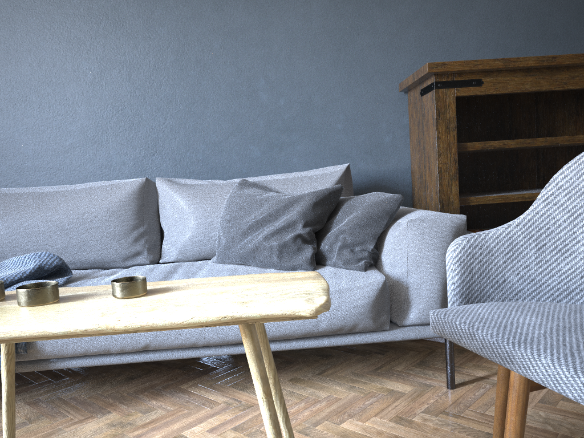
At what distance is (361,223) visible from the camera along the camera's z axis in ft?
5.83

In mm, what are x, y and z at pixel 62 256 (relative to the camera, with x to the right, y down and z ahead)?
(-954, 124, 2101)

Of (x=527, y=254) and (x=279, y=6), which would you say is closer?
(x=527, y=254)

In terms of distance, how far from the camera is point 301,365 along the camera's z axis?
202 centimetres

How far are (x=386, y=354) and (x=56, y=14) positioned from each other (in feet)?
7.12

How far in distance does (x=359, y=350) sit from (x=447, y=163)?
2.85 ft

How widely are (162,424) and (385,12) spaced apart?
2.06 m

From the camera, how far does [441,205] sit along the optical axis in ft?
6.98

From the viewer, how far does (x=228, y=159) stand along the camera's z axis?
8.17ft

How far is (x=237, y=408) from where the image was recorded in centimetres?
168

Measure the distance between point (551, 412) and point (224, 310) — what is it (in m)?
1.21

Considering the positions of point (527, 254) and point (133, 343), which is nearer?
point (527, 254)

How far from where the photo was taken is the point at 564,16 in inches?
98.4

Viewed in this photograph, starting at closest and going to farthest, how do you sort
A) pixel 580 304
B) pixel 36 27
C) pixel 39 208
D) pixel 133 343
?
pixel 580 304
pixel 133 343
pixel 39 208
pixel 36 27

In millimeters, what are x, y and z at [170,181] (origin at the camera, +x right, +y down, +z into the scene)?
(-528, -200, 2202)

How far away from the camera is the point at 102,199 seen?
84.0 inches

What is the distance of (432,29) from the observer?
2.48 meters

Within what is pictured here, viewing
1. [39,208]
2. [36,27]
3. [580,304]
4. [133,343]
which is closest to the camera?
[580,304]

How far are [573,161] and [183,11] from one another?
192 centimetres

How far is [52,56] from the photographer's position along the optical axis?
2.41 meters

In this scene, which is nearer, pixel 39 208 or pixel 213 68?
pixel 39 208

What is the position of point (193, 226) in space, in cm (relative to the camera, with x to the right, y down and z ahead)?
(-41, 0, 212)

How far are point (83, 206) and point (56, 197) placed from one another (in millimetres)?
143
